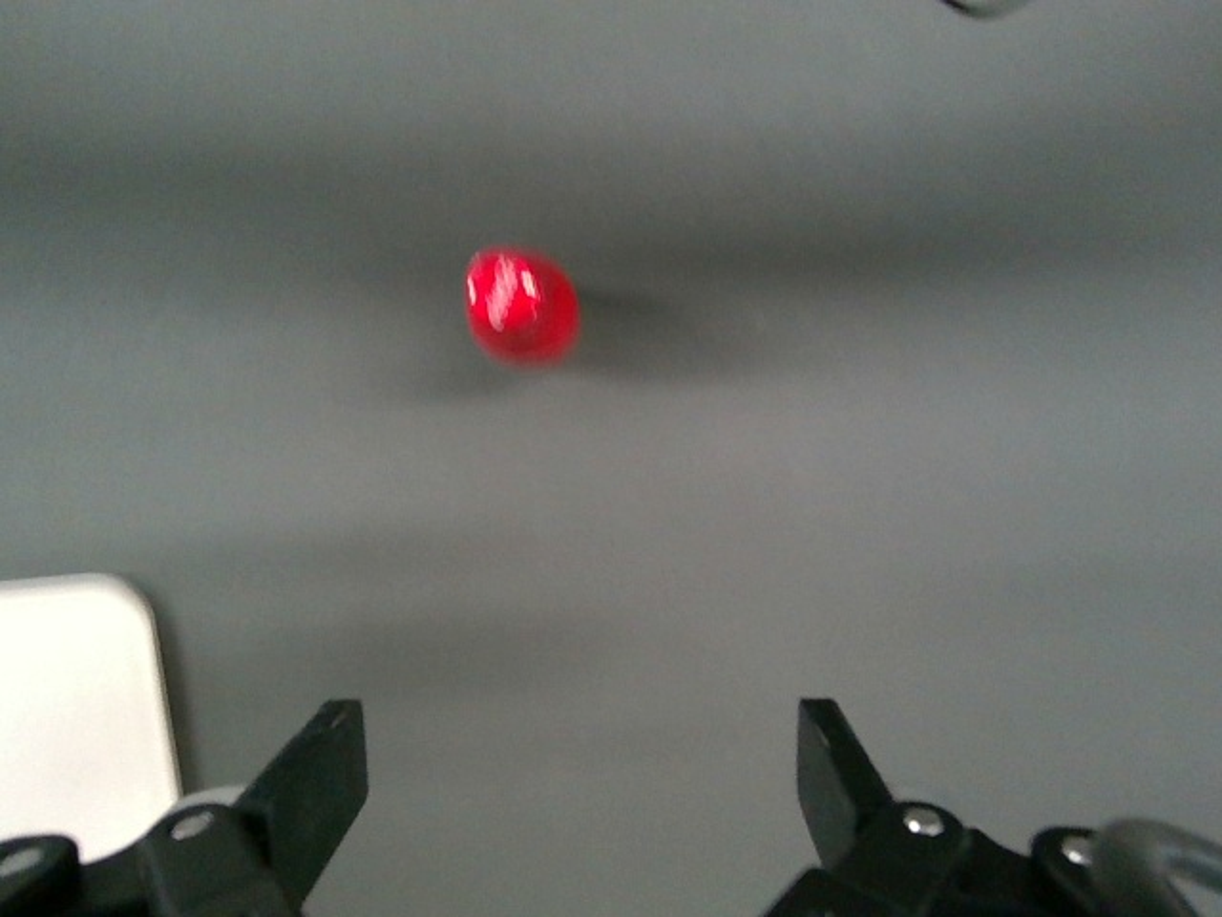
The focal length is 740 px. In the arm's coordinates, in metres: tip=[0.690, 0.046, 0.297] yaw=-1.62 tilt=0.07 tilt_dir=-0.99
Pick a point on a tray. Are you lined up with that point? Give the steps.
Tray: pixel (79, 709)
Where the gripper would land: (580, 504)
Gap right in the image ≈ -0.308 m
Gap up in the image ≈ -0.117 m
Image right, in the arm's axes = (cos(yaw), sin(yaw)) = (cos(-1.62), sin(-1.62)) = (-0.049, -0.999)
Image up, in the arm's axes = (-sin(yaw), cos(yaw)) = (0.999, -0.049)
Move = gap right × image right + gap up × image up = -0.308 × (-0.049, -0.999) + (-0.117) × (0.999, -0.049) = (-0.102, 0.313) m
New position = tip + move = (0.690, 0.046) + (-0.102, 0.313) = (0.588, 0.359) m
Distance to move = √((-0.102)² + 0.313²) = 0.329 m
Lined up (within 0.02 m)? 0.329 ≥ 0.02, so no
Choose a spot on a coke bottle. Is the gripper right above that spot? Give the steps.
Coke bottle: pixel (522, 304)
Where the gripper would land: (580, 504)
Gap right in the image ≈ -0.018 m
Gap up in the image ≈ 0.100 m
Image right, in the arm's axes = (cos(yaw), sin(yaw)) = (cos(-1.62), sin(-1.62)) = (-0.049, -0.999)
Image up, in the arm's axes = (-sin(yaw), cos(yaw)) = (0.999, -0.049)
Move = gap right × image right + gap up × image up = -0.018 × (-0.049, -0.999) + 0.100 × (0.999, -0.049) = (0.101, 0.013) m
New position = tip + move = (0.690, 0.046) + (0.101, 0.013) = (0.791, 0.059) m
Distance to move = √(0.101² + 0.013²) = 0.102 m
Lined up (within 0.02 m)? 0.102 ≥ 0.02, so no
